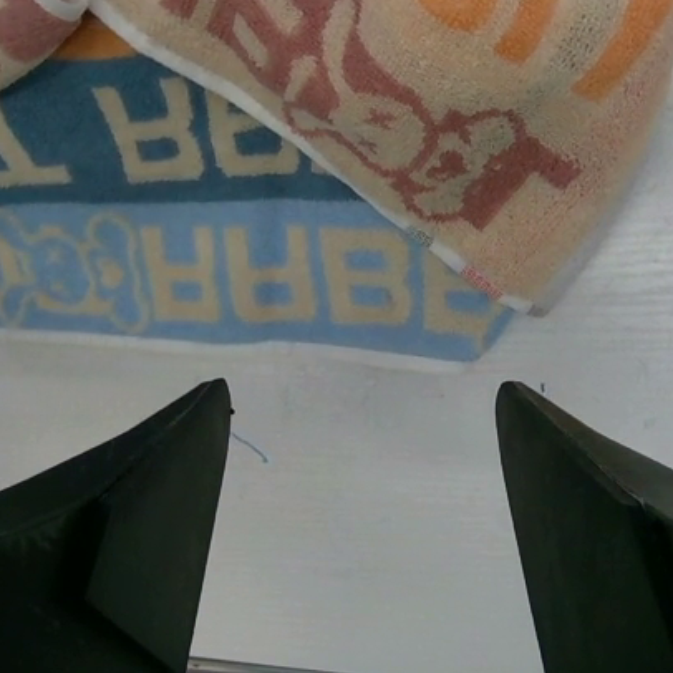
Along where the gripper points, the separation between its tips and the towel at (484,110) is 3.8 inches.
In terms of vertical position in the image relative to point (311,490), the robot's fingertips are further up.
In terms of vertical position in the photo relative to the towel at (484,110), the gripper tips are further down.
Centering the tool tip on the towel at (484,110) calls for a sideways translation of 1.5 inches right.
